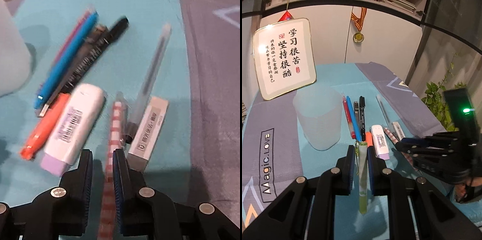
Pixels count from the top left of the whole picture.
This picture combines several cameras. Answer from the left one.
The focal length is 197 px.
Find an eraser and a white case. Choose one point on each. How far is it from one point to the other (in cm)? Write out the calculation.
Eraser: pixel (148, 132), depth: about 14.4 cm
White case: pixel (75, 125), depth: about 14.5 cm
Difference across the image: about 5.5 cm
Depth difference = 14.5 - 14.4 = 0.1 cm
Straight-line distance = sqrt(difference across the image^2 + depth difference^2) = sqrt(5.5^2 + 0.1^2) = 5.5 cm
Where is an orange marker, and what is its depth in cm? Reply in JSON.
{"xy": [41, 132], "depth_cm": 15.4}
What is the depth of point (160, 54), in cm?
19.4
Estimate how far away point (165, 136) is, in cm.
15.1
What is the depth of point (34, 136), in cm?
15.2
